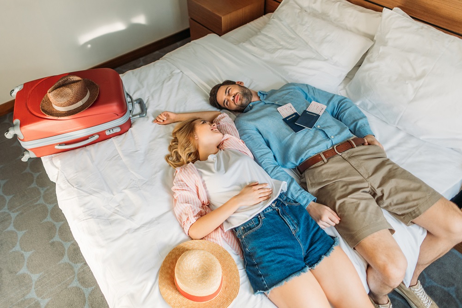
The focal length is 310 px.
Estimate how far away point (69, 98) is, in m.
1.66
